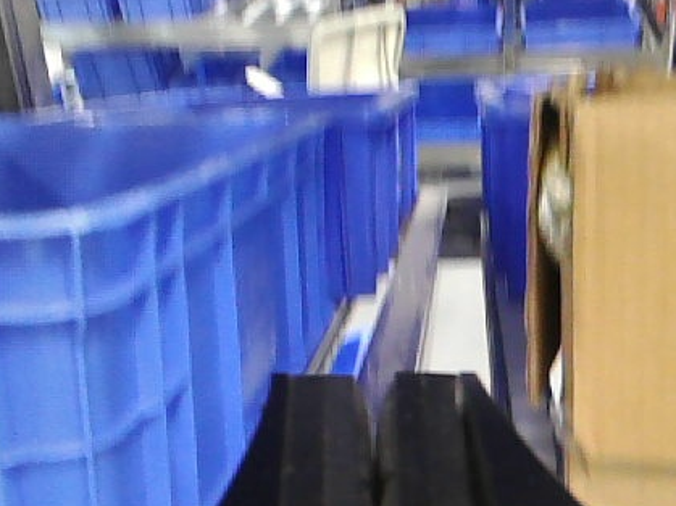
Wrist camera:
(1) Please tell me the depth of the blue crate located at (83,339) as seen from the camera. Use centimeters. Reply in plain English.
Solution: It's about 26.1cm away.
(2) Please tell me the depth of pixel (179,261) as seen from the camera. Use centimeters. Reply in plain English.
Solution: Maybe 31.8cm.
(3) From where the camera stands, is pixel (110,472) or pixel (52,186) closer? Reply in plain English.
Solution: I'd say pixel (110,472).
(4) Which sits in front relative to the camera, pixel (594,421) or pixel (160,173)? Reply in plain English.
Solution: Pixel (594,421) is closest.
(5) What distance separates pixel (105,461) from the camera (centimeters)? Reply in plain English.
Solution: Close to 28.5cm.
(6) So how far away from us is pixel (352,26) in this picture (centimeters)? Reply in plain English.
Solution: Roughly 206.6cm from the viewpoint.
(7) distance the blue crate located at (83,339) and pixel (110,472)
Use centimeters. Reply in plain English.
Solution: About 5.6cm apart.
